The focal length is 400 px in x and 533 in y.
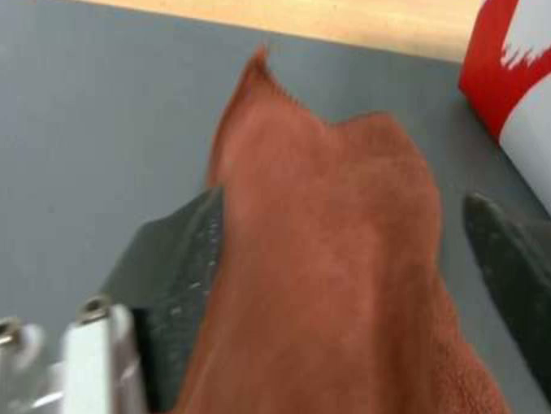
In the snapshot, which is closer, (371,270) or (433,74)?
(371,270)

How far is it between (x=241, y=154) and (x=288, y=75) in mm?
133

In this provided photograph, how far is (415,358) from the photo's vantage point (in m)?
0.135

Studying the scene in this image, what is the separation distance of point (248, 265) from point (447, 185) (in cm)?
13.9

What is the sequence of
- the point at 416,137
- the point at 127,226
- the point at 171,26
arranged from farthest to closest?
1. the point at 171,26
2. the point at 416,137
3. the point at 127,226

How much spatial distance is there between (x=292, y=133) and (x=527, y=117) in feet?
0.435

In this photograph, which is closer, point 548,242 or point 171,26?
point 548,242

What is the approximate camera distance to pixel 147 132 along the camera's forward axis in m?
0.259

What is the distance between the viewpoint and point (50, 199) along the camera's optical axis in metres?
0.215

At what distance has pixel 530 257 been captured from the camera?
90 mm

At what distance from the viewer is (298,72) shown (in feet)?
1.066

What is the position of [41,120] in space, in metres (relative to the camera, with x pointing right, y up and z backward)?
(-0.147, 0.041, -0.263)

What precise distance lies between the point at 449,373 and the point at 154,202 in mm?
156

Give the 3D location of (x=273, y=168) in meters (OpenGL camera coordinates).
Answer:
(0.000, 0.014, -0.199)

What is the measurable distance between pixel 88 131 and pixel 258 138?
11.7cm

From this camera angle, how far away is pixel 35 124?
0.260 meters

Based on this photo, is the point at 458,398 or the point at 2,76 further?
the point at 2,76

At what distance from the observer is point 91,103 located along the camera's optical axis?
0.916 feet

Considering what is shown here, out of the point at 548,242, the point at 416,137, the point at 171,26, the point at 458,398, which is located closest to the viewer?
the point at 548,242

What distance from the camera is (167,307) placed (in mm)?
83

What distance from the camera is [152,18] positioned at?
0.384m

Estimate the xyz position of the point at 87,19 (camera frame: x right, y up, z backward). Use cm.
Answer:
(-17.2, 13.0, -37.7)

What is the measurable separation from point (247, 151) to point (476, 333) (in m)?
0.127
